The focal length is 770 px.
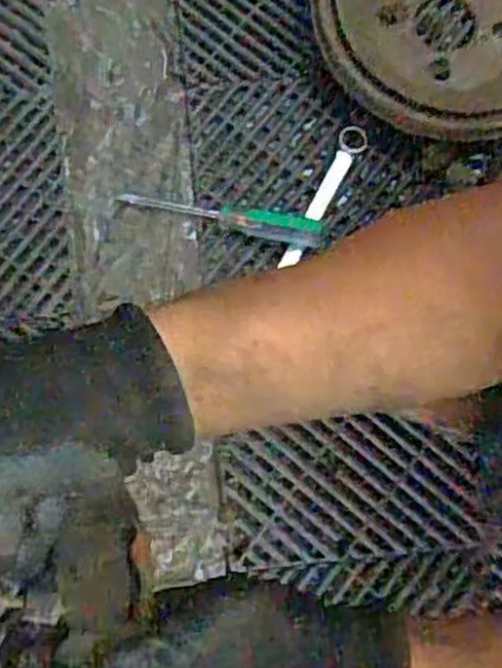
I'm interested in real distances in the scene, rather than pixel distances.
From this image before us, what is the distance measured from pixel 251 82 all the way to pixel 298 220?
13.4 centimetres

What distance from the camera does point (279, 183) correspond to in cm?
66.0

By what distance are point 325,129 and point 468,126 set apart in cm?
12.0

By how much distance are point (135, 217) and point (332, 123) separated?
192mm

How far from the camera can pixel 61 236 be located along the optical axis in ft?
2.147

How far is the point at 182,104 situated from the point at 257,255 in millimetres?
155

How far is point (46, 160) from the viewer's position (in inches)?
26.04

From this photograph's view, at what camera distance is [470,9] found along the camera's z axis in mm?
658

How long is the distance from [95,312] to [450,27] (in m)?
0.403

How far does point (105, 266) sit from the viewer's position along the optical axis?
0.661m

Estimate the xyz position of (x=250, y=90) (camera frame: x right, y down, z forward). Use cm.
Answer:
(-0.1, -21.9, 66.2)

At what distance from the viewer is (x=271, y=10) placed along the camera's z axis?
2.183 feet

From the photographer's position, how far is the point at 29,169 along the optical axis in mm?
660

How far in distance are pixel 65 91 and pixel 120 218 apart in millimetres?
130

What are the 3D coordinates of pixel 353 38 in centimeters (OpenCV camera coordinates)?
(9.1, -26.1, 64.8)

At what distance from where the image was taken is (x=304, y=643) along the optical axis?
1.030 feet

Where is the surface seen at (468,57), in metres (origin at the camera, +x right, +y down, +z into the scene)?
(0.194, -0.246, 0.660)

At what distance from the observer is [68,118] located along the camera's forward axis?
66.5 cm
